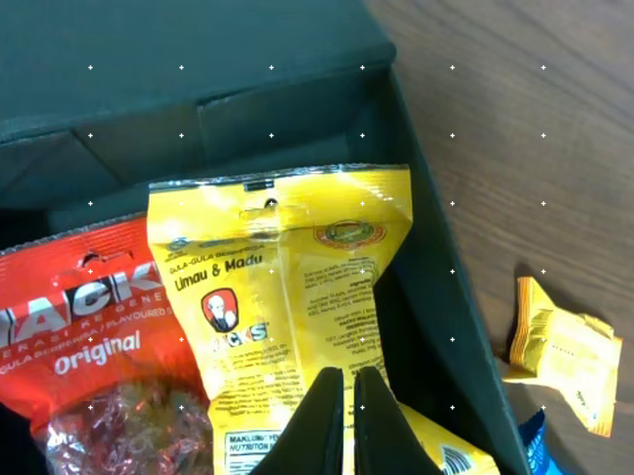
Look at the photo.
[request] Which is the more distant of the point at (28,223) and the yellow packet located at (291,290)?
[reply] Farther: the point at (28,223)
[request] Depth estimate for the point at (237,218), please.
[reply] Close to 0.161 m.
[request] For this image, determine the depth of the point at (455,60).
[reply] It's roughly 0.259 m from the lens.
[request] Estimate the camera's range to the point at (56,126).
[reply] Maybe 0.144 m.
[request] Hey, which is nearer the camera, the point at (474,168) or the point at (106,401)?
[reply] I'd say the point at (106,401).
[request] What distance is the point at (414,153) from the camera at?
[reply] Roughly 0.163 m.
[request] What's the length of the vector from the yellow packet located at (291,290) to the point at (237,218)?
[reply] Close to 0.034 m.
